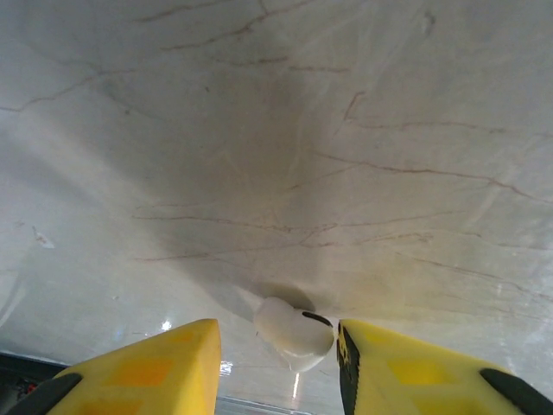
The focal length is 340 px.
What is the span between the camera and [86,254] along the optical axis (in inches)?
4.15

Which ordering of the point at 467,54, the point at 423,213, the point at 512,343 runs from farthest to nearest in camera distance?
the point at 512,343 > the point at 423,213 > the point at 467,54

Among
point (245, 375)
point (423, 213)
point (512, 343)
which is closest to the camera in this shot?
point (423, 213)

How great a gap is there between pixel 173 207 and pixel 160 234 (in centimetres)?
1.3

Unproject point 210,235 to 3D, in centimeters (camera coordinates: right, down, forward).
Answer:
(-1.5, 0.6, 8.2)

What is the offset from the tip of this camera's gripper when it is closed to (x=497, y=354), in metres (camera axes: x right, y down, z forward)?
(0.061, 0.006, 0.001)

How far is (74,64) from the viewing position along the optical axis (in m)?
0.054

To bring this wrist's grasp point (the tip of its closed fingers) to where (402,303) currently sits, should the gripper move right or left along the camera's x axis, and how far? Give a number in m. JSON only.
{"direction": "right", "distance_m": 0.031}

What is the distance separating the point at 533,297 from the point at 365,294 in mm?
35

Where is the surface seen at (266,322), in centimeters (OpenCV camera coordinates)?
(-0.2, 3.2, 9.4)

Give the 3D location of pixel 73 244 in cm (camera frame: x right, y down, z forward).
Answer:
(-6.0, 1.1, 10.2)

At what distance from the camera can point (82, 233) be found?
9.6 centimetres

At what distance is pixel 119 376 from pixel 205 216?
36 millimetres

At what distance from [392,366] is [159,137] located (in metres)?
0.063

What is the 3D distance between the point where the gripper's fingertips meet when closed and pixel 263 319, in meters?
0.006

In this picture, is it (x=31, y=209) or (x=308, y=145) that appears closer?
(x=308, y=145)

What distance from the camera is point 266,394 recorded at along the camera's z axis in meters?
0.190

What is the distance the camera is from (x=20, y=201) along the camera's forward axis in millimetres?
91

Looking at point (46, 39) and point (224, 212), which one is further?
point (224, 212)

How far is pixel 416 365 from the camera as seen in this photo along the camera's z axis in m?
0.070

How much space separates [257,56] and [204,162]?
24mm

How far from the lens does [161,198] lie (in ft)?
0.246

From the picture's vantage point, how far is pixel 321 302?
0.308 ft

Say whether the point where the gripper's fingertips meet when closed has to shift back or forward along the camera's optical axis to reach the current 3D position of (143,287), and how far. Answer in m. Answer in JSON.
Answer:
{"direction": "forward", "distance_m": 0.022}

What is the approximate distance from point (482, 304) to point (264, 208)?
5.5cm

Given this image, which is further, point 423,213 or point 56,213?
point 56,213

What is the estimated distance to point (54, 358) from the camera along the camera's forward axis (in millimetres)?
260
